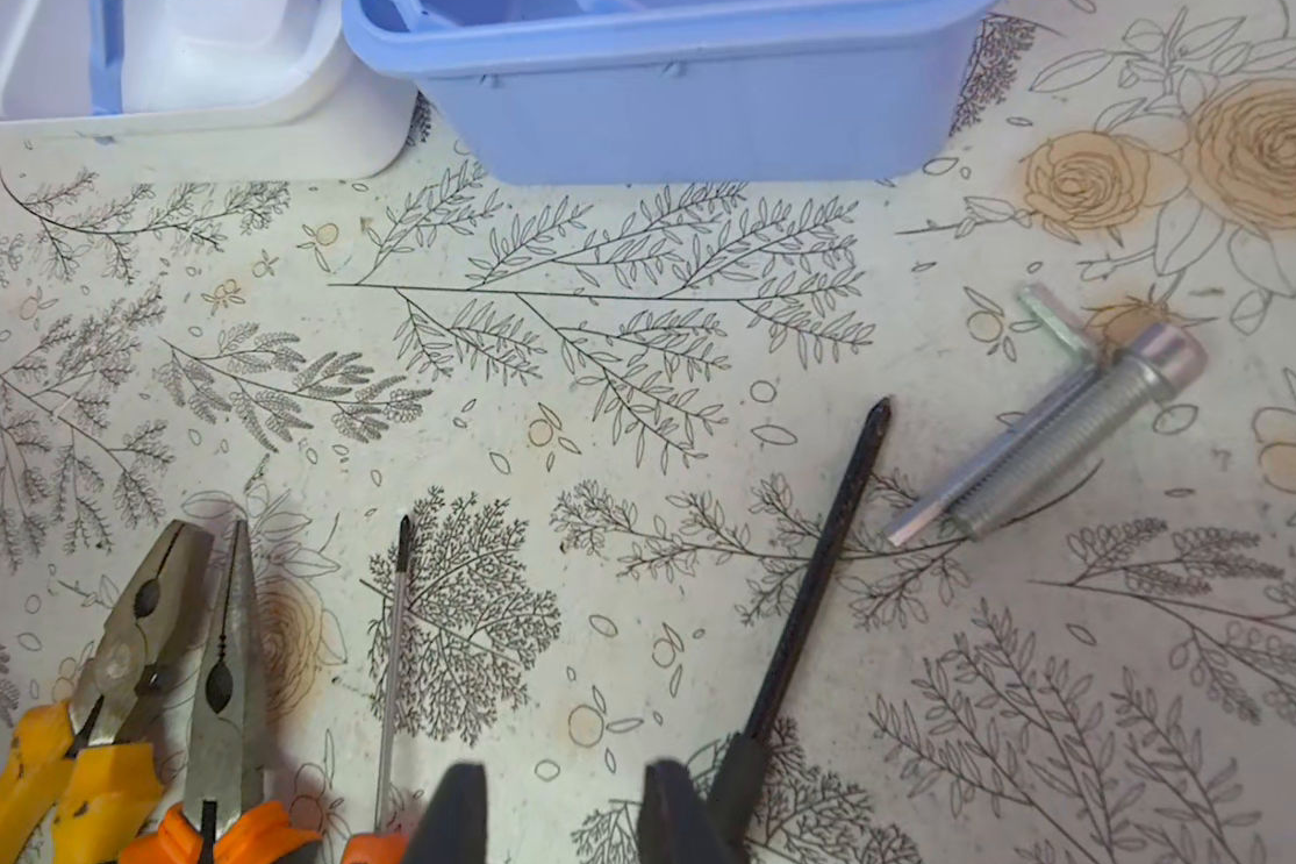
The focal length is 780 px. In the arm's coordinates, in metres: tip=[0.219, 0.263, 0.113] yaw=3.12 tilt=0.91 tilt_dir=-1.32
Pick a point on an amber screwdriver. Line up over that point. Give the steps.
Amber screwdriver: pixel (788, 640)
Going straight down, the gripper lands at: (694, 764)
Offset right in the picture: about 0.024 m
Offset up in the picture: about 0.026 m
Picture right, in the arm's axes = (cos(yaw), sin(yaw)) = (cos(3.12), sin(3.12)) = (-1.000, 0.022)
Picture up, in the arm's axes = (-sin(yaw), cos(yaw)) = (-0.022, -1.000)
Move = offset right * picture right + offset up * picture up = 0.024 * (-1.000, 0.022) + 0.026 * (-0.022, -1.000) = (-0.025, -0.025) m
New position = tip + move = (0.219, 0.263) + (-0.025, -0.025) = (0.194, 0.238) m
Distance to move = sqrt((-0.025)^2 + (-0.025)^2) = 0.035 m
Already lined up (within 0.02 m)? 0.035 >= 0.02, so no
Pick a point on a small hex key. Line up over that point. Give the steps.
Small hex key: pixel (992, 461)
Going straight down, the gripper lands at: (694, 764)
Offset right in the picture: about 0.075 m
Offset up in the picture: about 0.062 m
Picture right, in the arm's axes = (cos(yaw), sin(yaw)) = (cos(3.12), sin(3.12)) = (-1.000, 0.022)
Picture up, in the arm's axes = (-sin(yaw), cos(yaw)) = (-0.022, -1.000)
Move = offset right * picture right + offset up * picture up = 0.075 * (-1.000, 0.022) + 0.062 * (-0.022, -1.000) = (-0.076, -0.060) m
New position = tip + move = (0.219, 0.263) + (-0.076, -0.060) = (0.143, 0.203) m
Distance to move = sqrt((-0.076)^2 + (-0.060)^2) = 0.097 m
Already lined up (within 0.02 m)? 0.097 >= 0.02, so no
